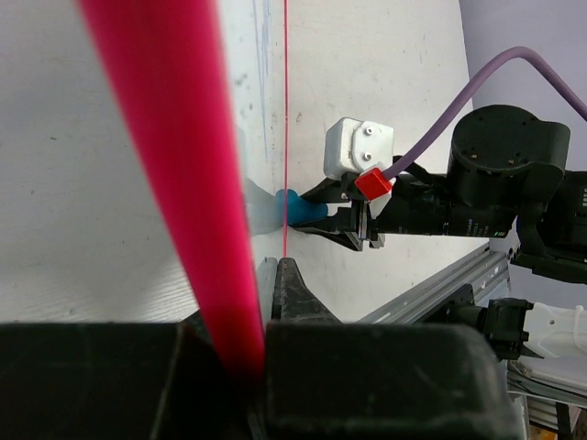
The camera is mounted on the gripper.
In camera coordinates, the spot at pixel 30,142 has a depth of 10 inches.
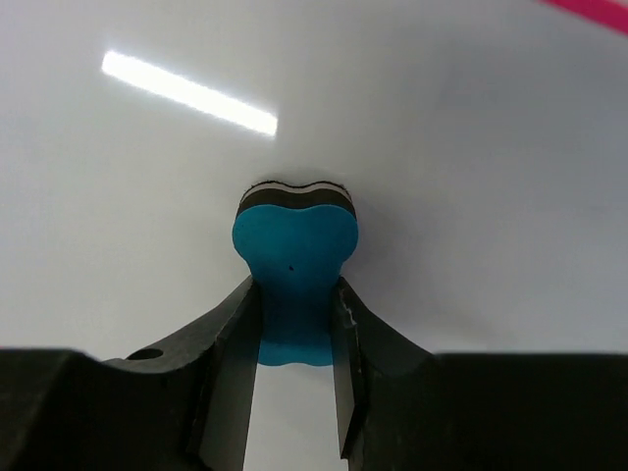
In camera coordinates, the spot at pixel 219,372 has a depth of 3 inches.
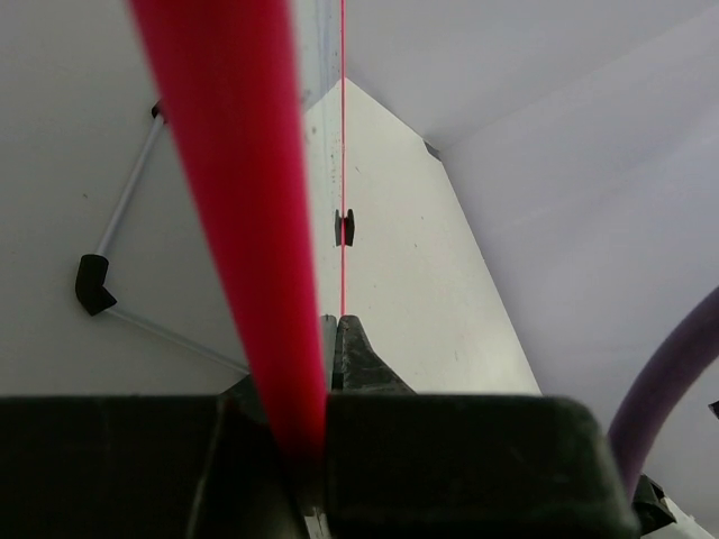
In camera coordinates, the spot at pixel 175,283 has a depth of 9 inches.
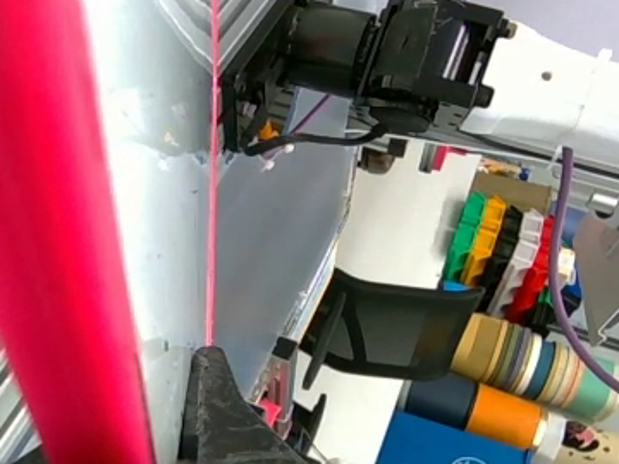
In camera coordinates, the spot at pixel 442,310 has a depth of 73 inches.
